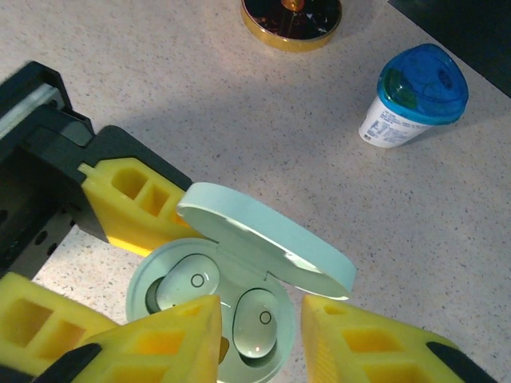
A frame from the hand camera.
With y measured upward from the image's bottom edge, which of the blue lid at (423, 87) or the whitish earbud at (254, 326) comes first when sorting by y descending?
the blue lid
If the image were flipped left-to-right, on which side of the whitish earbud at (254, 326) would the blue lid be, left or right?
left
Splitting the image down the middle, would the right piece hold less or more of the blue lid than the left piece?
more
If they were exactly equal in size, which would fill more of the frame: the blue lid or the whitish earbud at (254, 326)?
the whitish earbud
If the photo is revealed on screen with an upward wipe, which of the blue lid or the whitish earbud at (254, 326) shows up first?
the whitish earbud
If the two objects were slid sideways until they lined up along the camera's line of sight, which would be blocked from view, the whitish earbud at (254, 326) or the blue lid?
the blue lid
